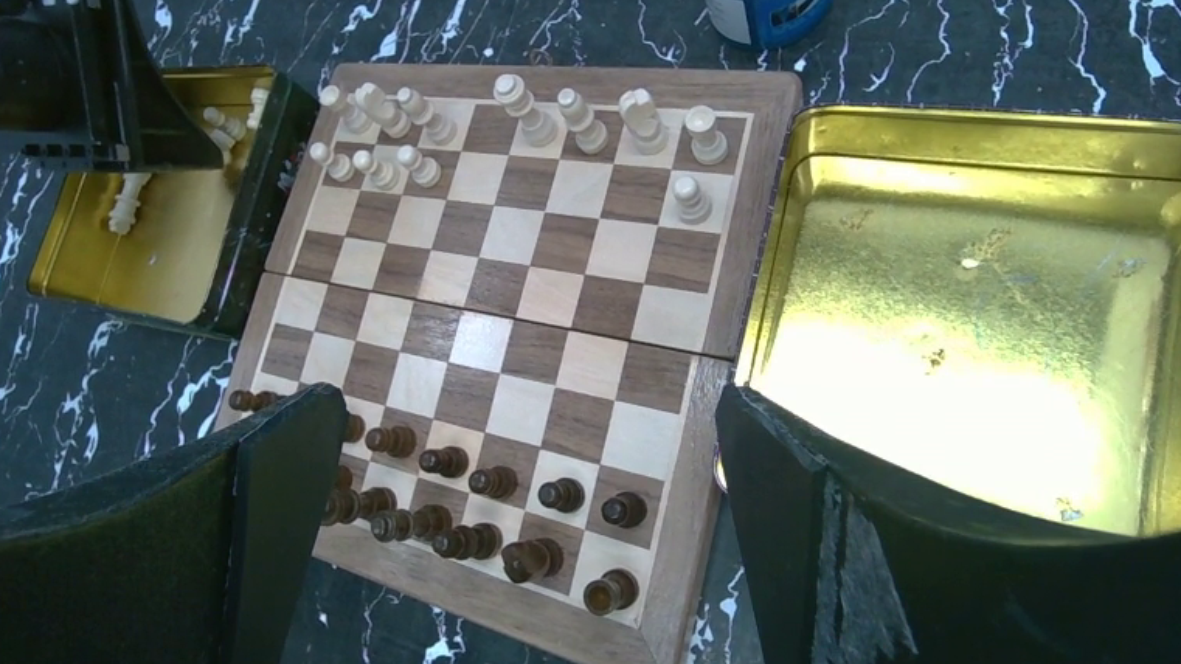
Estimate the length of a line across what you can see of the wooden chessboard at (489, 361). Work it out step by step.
Actual size ~ 28.4 cm
Edge pixels: (440, 608), (548, 69)
Size in the image = sqrt((548 - 440)**2 + (608 - 69)**2) = 550 px
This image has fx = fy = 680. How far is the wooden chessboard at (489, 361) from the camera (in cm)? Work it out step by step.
Distance from the camera = focal length * actual size / size in the image = 680 * 28.4 / 550 = 35.1 cm
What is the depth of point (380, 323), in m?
0.368
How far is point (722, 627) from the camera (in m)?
0.296
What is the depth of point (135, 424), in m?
0.452
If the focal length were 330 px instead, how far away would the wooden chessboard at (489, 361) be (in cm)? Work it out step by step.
Distance from the camera = focal length * actual size / size in the image = 330 * 28.4 / 550 = 17.0 cm
